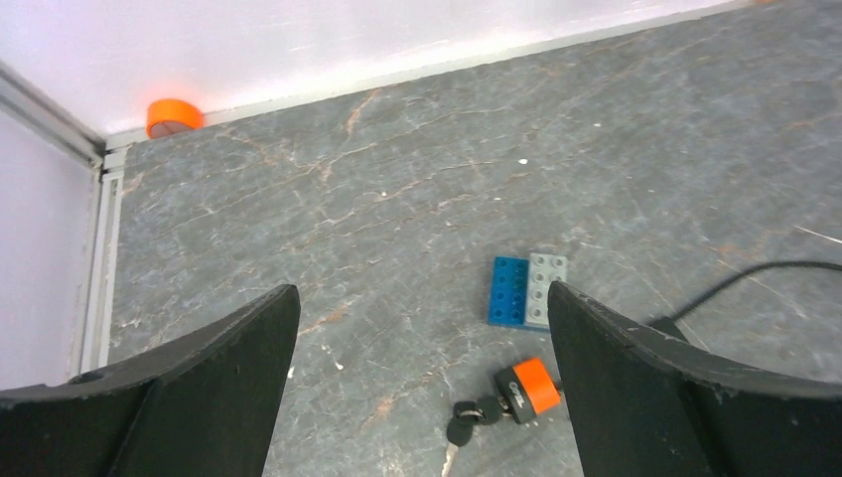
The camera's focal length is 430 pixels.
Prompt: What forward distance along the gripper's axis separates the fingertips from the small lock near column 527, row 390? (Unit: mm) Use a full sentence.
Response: For the fingertips to be even with the small lock near column 527, row 390, the arm must advance 51 mm.

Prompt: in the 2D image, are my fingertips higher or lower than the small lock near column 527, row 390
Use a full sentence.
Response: In the 2D image, the fingertips appear higher than the small lock near column 527, row 390.

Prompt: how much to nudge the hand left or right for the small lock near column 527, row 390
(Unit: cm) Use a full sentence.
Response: The lateral shift required before the jaws line up with the small lock near column 527, row 390 is 8.7 cm right.

